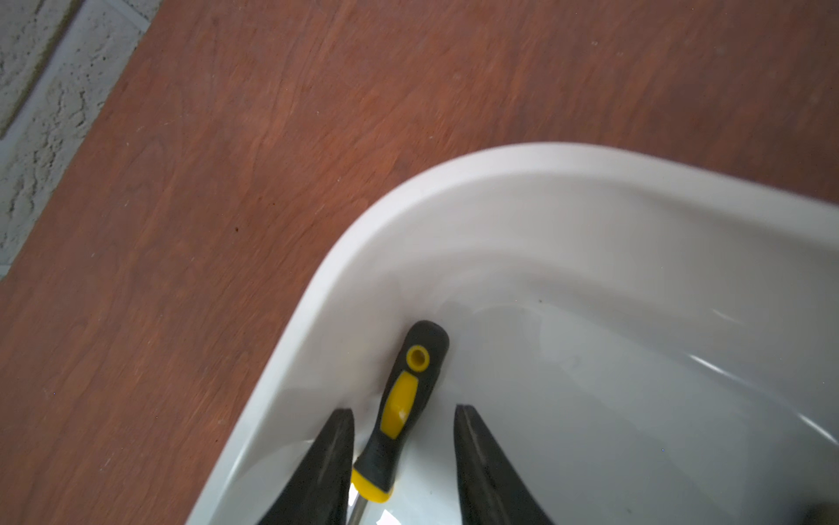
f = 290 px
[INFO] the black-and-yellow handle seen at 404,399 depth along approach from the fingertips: 0.9 centimetres
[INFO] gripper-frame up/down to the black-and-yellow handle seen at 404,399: up: 0.2 centimetres
